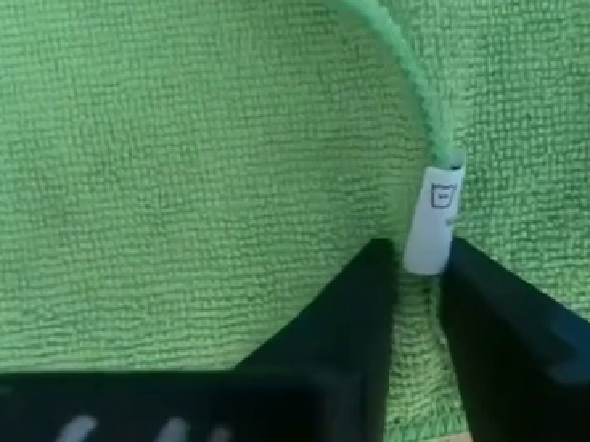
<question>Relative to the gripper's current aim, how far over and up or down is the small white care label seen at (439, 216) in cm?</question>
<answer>right 0.3 cm and up 1.6 cm</answer>
